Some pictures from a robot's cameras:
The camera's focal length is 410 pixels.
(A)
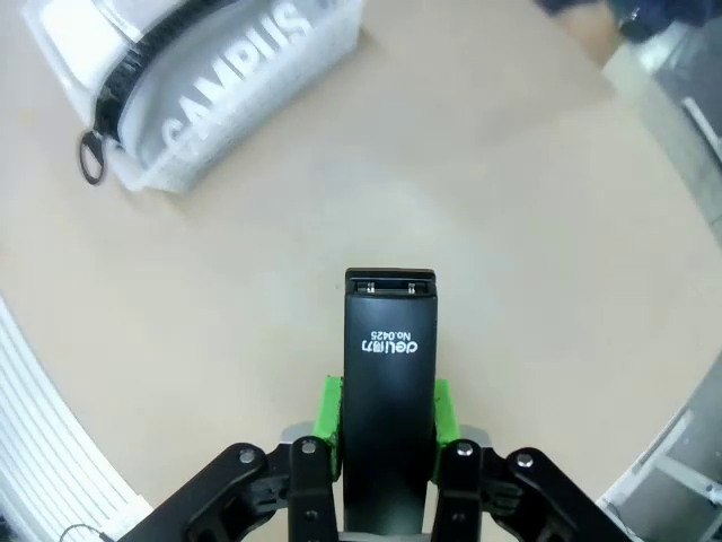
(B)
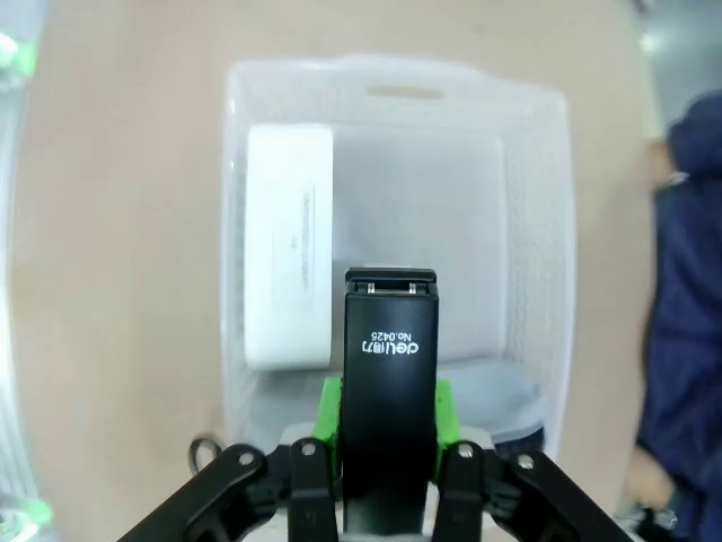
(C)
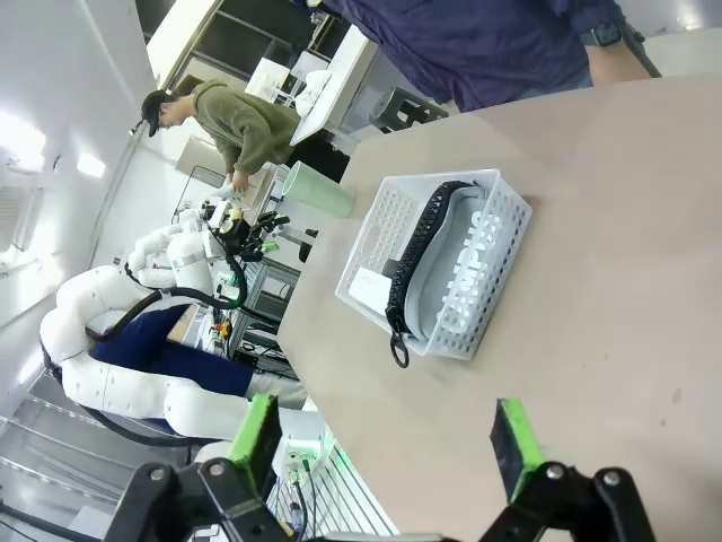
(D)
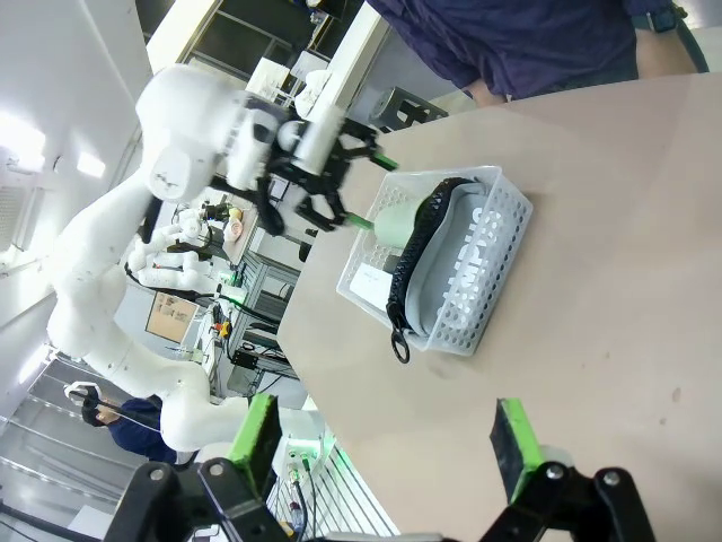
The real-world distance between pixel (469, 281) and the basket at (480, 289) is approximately 2.0 centimeters.
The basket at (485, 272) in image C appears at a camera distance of 43.7 centimeters.
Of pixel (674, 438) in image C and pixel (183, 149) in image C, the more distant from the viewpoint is pixel (183, 149) in image C.
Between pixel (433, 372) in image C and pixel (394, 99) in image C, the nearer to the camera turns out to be pixel (433, 372) in image C.
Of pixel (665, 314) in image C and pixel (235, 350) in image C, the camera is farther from pixel (235, 350) in image C.
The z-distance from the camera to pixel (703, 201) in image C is 25.6 centimeters.
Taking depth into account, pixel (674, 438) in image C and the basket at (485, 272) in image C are 26.6 centimeters apart.
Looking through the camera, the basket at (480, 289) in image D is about 43.9 centimeters away.
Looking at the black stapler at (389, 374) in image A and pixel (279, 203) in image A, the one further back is pixel (279, 203) in image A.
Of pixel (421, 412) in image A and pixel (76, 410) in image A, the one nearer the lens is pixel (421, 412) in image A.
